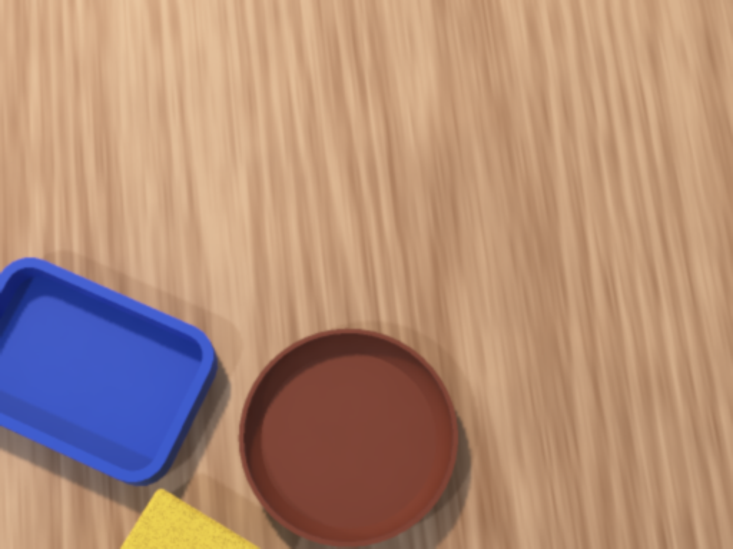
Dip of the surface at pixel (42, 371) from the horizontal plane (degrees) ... 0 degrees
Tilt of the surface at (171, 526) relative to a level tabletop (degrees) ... 0 degrees
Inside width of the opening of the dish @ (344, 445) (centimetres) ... 10cm
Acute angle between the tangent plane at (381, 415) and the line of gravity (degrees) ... 90 degrees
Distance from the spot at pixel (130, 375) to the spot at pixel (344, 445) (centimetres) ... 12cm
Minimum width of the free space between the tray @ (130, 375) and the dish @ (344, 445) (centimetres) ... 2cm
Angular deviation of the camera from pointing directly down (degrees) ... 16 degrees
